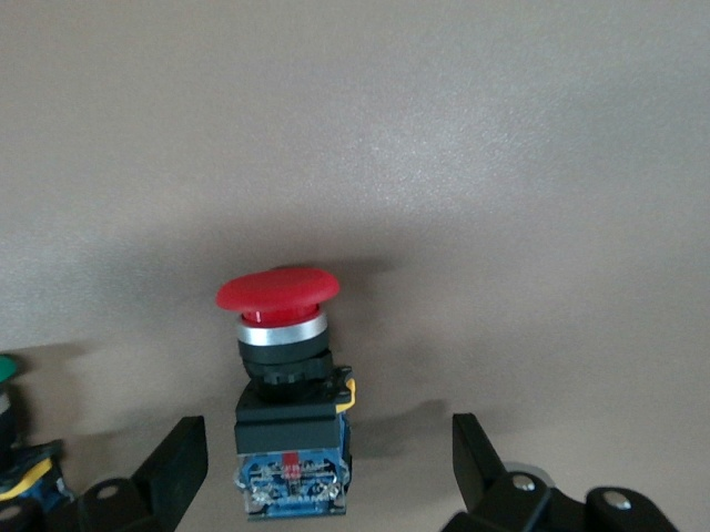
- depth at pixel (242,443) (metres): 0.137
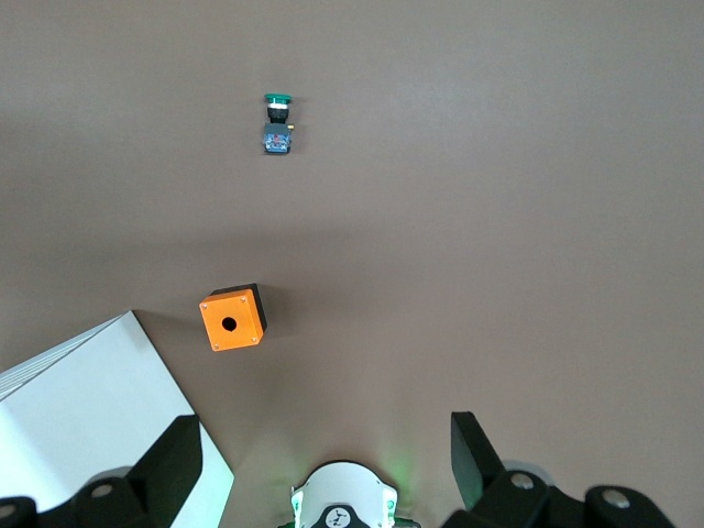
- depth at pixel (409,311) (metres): 0.680
